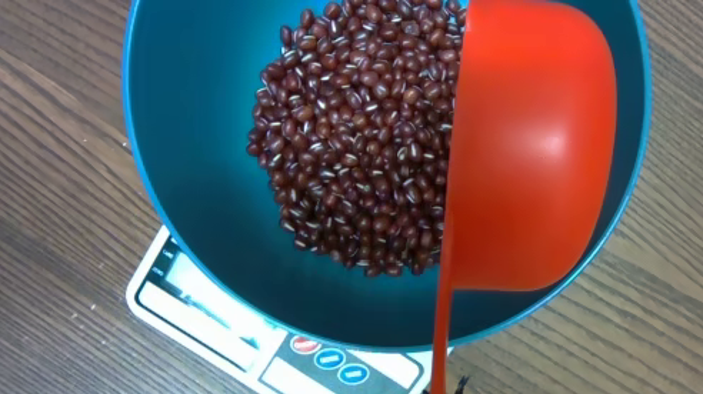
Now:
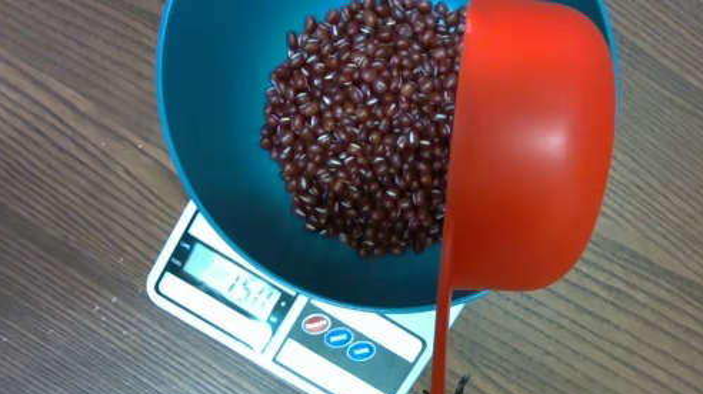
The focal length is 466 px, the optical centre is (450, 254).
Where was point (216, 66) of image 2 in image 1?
[198, 64]
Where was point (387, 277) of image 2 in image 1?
[381, 303]
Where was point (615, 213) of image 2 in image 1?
[634, 233]
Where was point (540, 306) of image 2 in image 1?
[549, 330]
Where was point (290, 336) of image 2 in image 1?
[278, 354]
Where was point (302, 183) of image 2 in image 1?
[292, 195]
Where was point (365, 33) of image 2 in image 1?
[367, 30]
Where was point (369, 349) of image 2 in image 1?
[362, 372]
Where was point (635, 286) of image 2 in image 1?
[652, 312]
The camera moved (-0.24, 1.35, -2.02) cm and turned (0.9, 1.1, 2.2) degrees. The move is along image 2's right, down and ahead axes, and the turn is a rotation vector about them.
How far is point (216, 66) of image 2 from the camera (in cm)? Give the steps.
In image 1: (198, 64)
Lens distortion: small
With the camera's turn undone = (198, 64) rotated by (-0.9, -1.1, -2.2) degrees = (181, 80)
Shift in x = 181 − 216 = -35 px
Pixels from centre = 181 − 450 = -269 px
Depth = (focal length × move right − pixels from centre × move ahead) / shift = (466 × (-0.24) − (-269) × (-2.02)) / (-35) = (-111.84 − 543.38) / (-35) = -655.22 / (-35) = 18.7 cm
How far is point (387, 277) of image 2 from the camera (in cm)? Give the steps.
In image 1: (381, 303)
Lens distortion: small
With the camera's turn undone = (381, 303) rotated by (-0.9, -1.1, -2.2) degrees = (374, 313)
Shift in y = 313 − 277 = 36 px
Pixels from centre = 313 − 254 = 59 px
Depth = (focal length × move down − pixels from centre × move ahead) / shift = (466 × 1.35 − 59 × (-2.02)) / 36 = (629.1 − (-119.18)) / 36 = 748.28 / 36 = 20.8 cm
